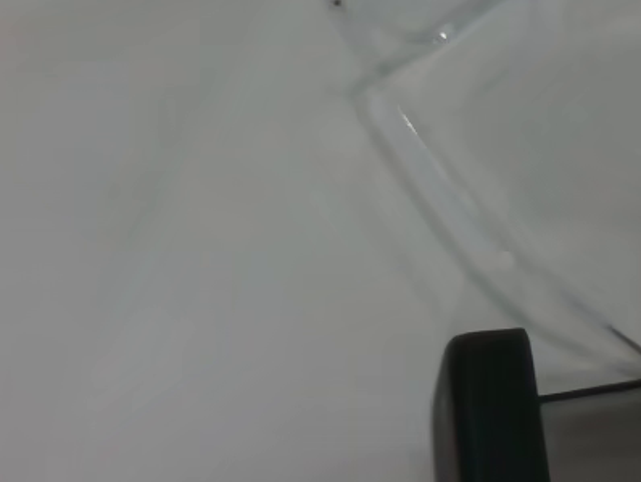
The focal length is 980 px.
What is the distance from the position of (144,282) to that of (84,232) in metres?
0.042

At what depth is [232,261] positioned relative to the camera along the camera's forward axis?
37.0cm

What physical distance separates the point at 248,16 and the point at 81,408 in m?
0.172

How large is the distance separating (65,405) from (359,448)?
12.3 cm

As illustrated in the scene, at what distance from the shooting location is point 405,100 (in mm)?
365

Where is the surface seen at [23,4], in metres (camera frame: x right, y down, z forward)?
(-0.143, -0.114, 0.469)

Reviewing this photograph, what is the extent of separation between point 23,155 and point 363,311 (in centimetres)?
18.6

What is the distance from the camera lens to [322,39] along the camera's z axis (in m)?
0.387

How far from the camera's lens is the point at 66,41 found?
17.54 inches

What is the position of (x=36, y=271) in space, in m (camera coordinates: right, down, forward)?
(-0.120, 0.013, 0.411)

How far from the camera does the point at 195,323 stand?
367 millimetres

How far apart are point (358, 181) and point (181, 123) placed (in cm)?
8.8

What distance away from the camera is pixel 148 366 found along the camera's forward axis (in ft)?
1.210

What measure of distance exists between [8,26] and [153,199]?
0.451 ft

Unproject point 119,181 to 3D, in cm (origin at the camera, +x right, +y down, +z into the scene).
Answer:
(-8.4, -2.5, 40.7)

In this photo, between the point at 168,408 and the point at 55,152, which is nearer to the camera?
the point at 168,408

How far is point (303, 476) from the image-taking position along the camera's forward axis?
1.085 ft

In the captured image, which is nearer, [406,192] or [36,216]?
[406,192]

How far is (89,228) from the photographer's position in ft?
1.335

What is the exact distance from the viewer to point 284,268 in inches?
14.08
